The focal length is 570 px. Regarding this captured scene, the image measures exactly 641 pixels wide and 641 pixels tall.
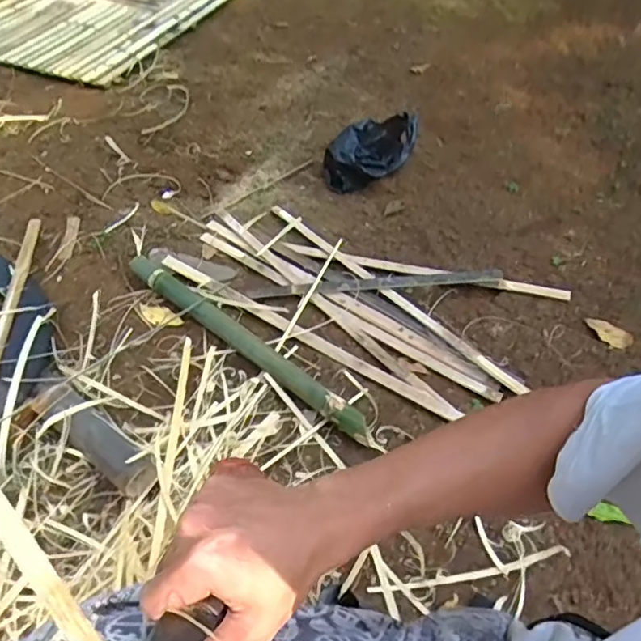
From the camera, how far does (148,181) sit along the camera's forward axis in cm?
140.6

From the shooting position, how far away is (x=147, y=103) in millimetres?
1678

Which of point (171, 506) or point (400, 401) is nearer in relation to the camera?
point (171, 506)

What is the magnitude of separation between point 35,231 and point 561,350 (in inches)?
43.62

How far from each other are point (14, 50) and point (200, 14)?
0.640 m

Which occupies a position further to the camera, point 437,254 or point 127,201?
point 127,201

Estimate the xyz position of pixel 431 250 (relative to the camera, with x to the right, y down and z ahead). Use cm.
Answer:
(23.8, -15.0, 122.2)

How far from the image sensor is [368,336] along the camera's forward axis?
105.9 cm

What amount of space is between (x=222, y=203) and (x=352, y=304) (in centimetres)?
43.9

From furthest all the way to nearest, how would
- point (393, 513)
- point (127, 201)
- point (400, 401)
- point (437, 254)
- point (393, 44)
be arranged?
point (393, 44) > point (127, 201) > point (437, 254) > point (400, 401) > point (393, 513)

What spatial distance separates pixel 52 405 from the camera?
894 mm

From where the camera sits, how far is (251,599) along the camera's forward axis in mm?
319

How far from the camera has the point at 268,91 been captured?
1.734 metres

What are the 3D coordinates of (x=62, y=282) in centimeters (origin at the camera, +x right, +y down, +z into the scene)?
(-51.8, -7.7, 114.3)

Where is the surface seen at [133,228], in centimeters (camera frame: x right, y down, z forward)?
(-41.7, -20.5, 127.3)

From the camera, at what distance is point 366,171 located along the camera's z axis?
142.1cm

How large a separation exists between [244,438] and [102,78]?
1349 mm

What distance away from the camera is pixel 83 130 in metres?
1.565

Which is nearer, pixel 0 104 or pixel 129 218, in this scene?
pixel 129 218

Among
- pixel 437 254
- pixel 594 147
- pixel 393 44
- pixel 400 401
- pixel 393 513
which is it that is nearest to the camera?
pixel 393 513

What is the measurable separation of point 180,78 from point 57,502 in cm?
142.0

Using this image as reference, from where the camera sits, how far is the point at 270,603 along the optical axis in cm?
32.3

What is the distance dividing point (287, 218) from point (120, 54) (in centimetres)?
102.5
